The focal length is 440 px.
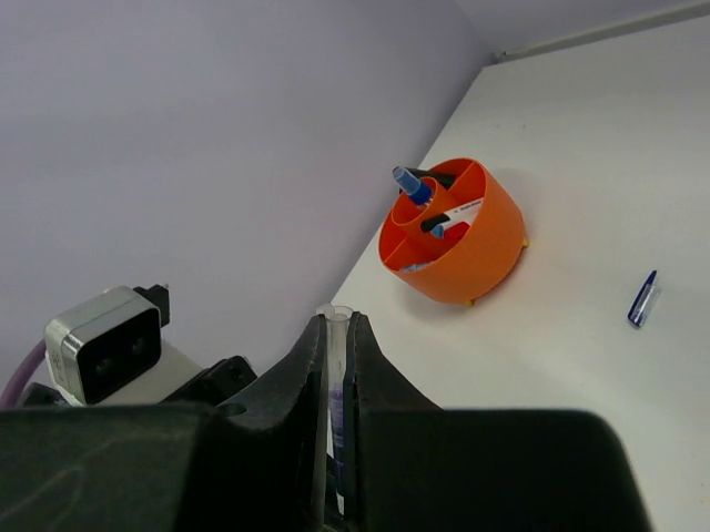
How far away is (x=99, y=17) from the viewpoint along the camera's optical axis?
20.60 inches

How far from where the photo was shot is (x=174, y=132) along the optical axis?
59.0 cm

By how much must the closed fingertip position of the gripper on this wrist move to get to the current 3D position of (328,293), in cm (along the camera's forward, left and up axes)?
(60.4, 4.3, -2.2)

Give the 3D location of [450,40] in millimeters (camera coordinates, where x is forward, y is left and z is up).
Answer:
(732, -158, 385)

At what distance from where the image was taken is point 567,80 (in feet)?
1.852

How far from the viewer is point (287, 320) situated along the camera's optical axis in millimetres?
734

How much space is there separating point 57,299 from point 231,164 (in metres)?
0.296

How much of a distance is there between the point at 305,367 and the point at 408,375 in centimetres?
42.5

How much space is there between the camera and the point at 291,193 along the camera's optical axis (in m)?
0.682

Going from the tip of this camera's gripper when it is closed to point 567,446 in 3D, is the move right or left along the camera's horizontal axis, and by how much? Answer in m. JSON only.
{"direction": "right", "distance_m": 0.021}

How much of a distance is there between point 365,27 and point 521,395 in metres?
0.572

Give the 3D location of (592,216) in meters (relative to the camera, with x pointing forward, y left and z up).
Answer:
(0.427, -0.231, 0.052)

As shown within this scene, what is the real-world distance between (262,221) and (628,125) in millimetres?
487

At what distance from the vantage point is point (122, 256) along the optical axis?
1.970 feet

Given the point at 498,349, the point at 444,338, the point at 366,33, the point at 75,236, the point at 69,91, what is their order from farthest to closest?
the point at 366,33 > the point at 75,236 > the point at 69,91 > the point at 444,338 > the point at 498,349

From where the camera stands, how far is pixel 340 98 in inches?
26.61

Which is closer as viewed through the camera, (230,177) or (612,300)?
(612,300)

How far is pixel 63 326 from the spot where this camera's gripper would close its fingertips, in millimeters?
127

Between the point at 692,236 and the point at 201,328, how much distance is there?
0.616 meters

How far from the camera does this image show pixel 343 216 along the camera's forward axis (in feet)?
2.392

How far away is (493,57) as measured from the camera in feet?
2.528

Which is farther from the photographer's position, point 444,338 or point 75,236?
point 75,236

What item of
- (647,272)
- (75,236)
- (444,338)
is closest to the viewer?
(647,272)

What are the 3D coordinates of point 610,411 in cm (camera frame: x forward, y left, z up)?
(32.7, -19.1, -10.7)

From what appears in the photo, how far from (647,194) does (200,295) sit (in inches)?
22.73

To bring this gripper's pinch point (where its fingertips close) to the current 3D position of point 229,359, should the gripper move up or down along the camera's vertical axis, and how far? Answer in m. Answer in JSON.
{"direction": "down", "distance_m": 0.028}

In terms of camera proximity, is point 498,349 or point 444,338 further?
point 444,338
